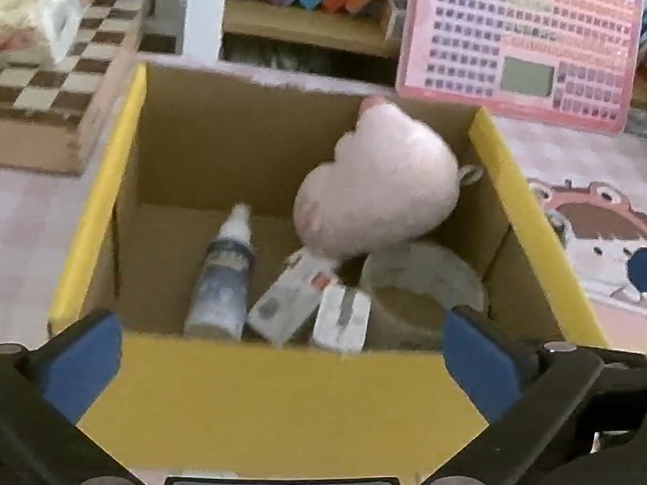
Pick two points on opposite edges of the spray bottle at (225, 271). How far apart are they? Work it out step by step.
Actual size ≈ 3.0 cm
Endpoints: (202, 266), (250, 278)
Size in pixels = √((250 − 202)² + (278 − 266)²) = 49 px
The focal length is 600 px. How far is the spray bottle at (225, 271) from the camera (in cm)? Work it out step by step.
Depth = focal length × actual size / size in pixels = 600 × 3.0 / 49 = 36.7 cm
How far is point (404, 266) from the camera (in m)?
0.39
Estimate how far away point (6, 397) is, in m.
0.08
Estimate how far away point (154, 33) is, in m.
0.69
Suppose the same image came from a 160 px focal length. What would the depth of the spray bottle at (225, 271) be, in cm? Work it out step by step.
Depth = focal length × actual size / size in pixels = 160 × 3.0 / 49 = 9.8 cm
